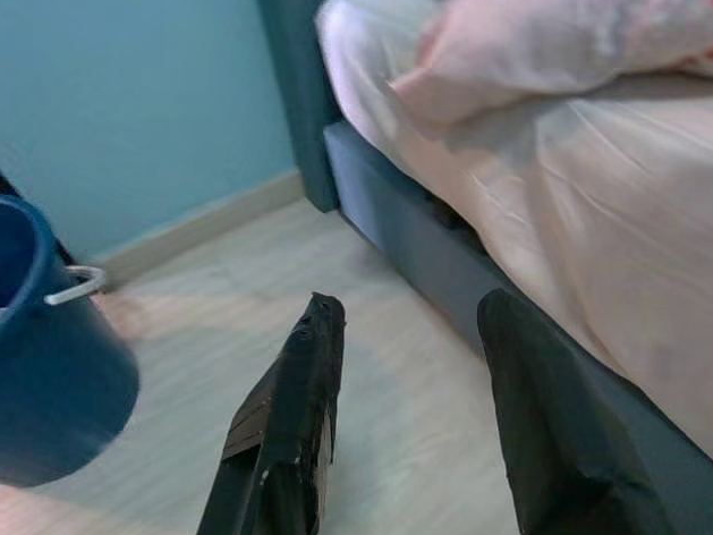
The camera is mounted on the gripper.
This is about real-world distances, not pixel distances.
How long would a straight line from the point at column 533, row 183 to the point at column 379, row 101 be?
23.0 centimetres
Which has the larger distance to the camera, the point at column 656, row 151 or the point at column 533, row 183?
The point at column 533, row 183
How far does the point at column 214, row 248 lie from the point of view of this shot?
89.5 centimetres
